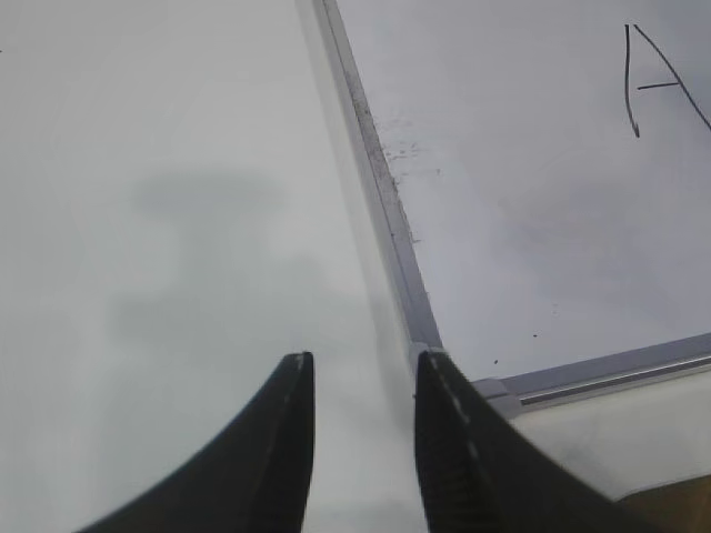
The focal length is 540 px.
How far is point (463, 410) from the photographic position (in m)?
0.09

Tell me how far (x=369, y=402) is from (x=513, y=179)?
0.17 meters

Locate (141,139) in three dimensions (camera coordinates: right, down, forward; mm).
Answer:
(-158, -80, 406)

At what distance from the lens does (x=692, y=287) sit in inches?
12.54

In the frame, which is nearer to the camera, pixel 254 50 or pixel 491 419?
pixel 491 419

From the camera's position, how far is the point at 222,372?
0.31 meters

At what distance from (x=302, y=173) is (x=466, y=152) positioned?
11.4 centimetres

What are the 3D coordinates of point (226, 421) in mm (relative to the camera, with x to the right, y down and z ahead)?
(-69, 93, 294)

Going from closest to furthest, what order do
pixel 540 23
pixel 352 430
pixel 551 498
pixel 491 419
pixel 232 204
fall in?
pixel 551 498 < pixel 491 419 < pixel 352 430 < pixel 232 204 < pixel 540 23

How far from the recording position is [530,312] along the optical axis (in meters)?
0.32

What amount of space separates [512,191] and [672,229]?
0.10 m

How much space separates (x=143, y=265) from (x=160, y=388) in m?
0.08

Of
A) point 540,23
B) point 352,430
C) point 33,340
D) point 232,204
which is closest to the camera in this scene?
point 352,430

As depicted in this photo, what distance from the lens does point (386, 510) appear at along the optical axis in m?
0.27

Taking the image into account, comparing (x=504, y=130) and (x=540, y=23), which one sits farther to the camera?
(x=540, y=23)

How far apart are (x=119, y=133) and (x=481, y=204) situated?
0.27 meters

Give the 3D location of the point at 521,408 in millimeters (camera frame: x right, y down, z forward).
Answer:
(86, 83, 286)

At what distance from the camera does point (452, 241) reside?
13.44 inches

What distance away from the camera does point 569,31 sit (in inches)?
17.06

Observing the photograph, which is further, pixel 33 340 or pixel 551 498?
pixel 33 340

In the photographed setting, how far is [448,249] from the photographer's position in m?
0.34

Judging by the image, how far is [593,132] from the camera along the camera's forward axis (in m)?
0.38

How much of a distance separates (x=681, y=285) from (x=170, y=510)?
33.1 cm
